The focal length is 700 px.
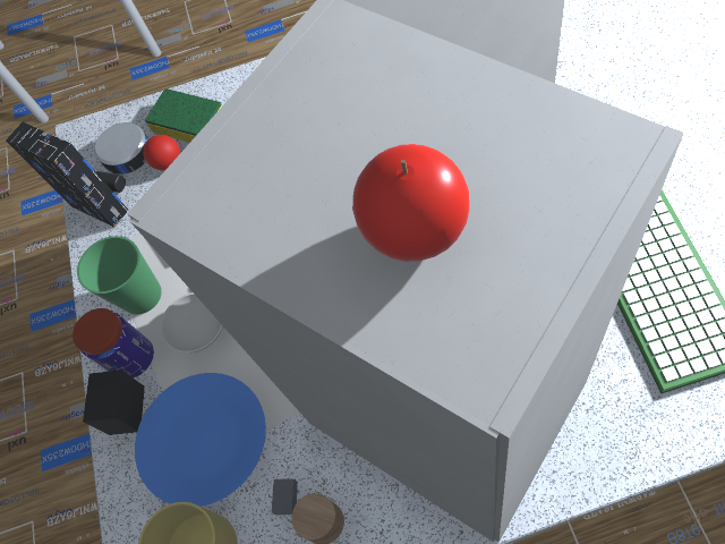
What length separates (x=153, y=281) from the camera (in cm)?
102.9

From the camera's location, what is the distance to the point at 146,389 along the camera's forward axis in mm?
998

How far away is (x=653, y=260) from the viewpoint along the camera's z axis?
3.089 ft

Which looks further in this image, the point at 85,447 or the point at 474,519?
the point at 85,447

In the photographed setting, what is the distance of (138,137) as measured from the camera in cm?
116.4

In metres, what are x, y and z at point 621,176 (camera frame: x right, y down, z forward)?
(0.163, -0.060, 0.432)

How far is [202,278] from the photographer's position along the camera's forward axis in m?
0.495

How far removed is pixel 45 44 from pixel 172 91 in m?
1.325

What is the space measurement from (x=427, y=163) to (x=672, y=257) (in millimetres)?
677

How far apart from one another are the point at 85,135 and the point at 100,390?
20.05 inches

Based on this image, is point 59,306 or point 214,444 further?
point 59,306

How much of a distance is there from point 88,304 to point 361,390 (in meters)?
0.712

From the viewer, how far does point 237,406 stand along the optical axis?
0.955 m

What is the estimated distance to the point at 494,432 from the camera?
37.5cm

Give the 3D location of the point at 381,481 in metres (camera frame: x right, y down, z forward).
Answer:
(0.024, 0.264, 0.887)

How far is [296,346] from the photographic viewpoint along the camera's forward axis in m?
0.500

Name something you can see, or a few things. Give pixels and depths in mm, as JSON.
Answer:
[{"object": "box", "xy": [67, 173], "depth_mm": 1007}, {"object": "block", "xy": [284, 496], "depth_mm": 877}, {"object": "jar", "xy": [112, 342], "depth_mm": 920}, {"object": "ball", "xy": [161, 151], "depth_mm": 1123}]

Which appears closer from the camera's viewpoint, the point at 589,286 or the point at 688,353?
the point at 589,286
